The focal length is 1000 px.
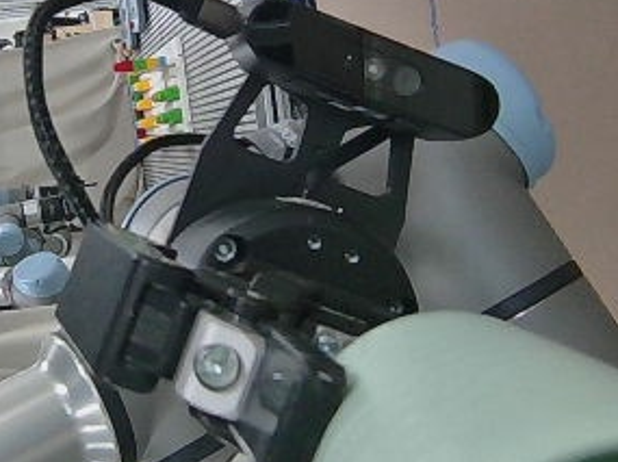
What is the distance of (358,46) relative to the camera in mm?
332

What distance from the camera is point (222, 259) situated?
1.037 ft

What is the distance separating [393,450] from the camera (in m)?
0.207

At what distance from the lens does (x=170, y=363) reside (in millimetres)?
285

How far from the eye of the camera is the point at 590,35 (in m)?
0.762

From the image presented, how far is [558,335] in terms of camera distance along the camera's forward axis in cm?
43.1

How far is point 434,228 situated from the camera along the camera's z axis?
0.426m

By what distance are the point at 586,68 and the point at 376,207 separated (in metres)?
0.467

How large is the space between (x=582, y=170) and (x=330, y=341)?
54.7 centimetres

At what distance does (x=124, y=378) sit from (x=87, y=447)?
0.622 feet

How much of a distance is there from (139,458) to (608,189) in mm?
453

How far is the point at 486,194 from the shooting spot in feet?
1.435

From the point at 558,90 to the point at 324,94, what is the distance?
525 mm

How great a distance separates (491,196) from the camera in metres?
0.438

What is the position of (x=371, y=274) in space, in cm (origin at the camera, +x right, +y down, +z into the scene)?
(2.0, 1.4, 34.3)

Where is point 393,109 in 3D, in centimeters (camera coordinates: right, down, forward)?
(2.8, -4.1, 34.3)

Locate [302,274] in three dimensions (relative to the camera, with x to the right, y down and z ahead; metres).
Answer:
(-0.002, 0.014, 0.327)
